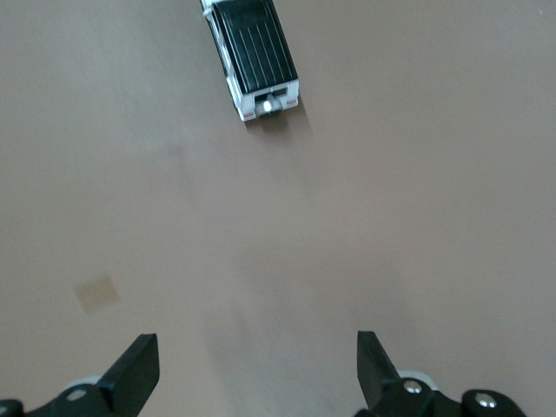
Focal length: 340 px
Operator: Which way and how far, on each of its three axes, should the hand travel to reach the white jeep toy @ (253, 58)? Use millimeters.
Robot: left 10 mm; up 165 mm; forward 91 mm
